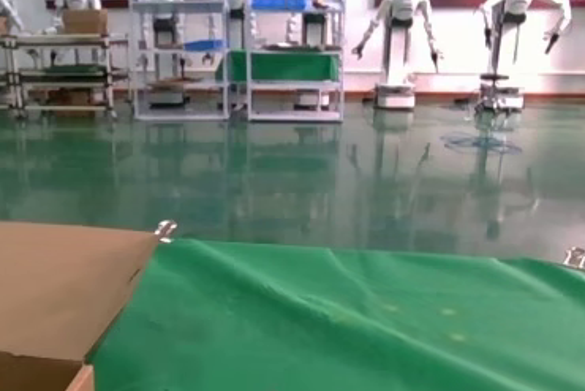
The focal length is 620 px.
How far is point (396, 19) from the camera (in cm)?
520.0
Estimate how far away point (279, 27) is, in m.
5.18
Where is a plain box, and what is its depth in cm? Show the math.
Position in the image: (78, 21)
Edge pixels: (62, 22), (106, 22)
Size in pixels = 106 − 62 = 44 px
Real size ≈ 38.9 cm
Distance = focal length × real size ÷ size in pixels = 620 × 38.9 ÷ 44 = 548.1 cm
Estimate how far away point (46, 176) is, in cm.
393.1
